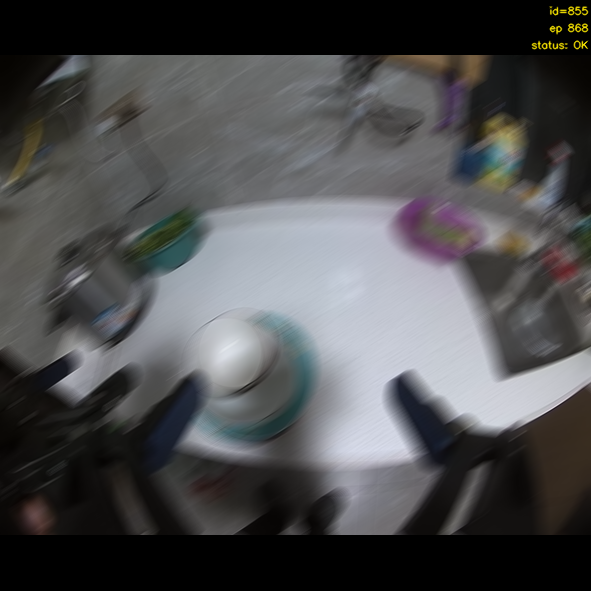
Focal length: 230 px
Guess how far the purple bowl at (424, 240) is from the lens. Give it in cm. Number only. 43.7
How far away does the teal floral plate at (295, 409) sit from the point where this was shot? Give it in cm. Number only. 27.5
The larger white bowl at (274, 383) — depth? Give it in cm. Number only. 26.7
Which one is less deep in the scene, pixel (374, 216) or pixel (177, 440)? pixel (177, 440)
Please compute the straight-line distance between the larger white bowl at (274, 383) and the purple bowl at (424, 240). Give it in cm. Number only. 43.9
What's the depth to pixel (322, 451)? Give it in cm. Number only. 28.0
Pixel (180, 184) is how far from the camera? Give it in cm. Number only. 49.9
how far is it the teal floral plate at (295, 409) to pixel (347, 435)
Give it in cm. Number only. 9.4
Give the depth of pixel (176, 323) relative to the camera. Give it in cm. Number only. 44.1
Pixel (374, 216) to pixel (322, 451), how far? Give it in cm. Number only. 57.2
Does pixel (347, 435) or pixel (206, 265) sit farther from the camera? pixel (206, 265)
